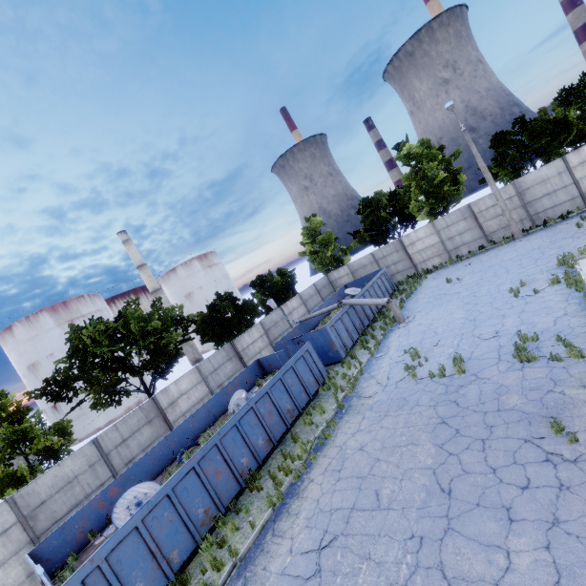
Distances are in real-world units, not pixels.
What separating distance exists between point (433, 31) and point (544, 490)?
348 ft

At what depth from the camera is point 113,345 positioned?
18.4 metres

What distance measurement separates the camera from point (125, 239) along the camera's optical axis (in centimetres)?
5013

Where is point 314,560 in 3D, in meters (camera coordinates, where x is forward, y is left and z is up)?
(6.95, -0.48, -6.01)

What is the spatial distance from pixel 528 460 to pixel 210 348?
2238 inches

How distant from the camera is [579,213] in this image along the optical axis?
20.0m

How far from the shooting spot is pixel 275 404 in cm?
1288

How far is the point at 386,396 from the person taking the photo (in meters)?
11.8

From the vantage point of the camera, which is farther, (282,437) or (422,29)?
(422,29)

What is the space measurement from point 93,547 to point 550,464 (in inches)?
526

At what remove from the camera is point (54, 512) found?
12096mm

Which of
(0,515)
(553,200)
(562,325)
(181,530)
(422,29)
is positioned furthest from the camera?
(422,29)

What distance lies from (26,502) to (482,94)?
107m

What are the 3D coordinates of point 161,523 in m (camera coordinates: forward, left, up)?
(8.65, 3.70, -6.49)

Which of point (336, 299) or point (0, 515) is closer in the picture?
point (0, 515)

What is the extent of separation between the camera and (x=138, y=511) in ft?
27.3

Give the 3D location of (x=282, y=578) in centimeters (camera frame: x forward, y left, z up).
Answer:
(691, 25, -638)

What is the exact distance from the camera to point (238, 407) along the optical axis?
14.0 m

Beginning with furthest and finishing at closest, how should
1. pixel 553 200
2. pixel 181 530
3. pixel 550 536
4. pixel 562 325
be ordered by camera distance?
pixel 553 200
pixel 562 325
pixel 181 530
pixel 550 536

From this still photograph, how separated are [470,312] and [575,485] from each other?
32.6ft

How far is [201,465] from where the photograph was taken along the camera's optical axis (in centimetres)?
996

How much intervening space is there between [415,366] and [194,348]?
45.1 m

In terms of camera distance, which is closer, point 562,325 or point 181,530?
point 181,530
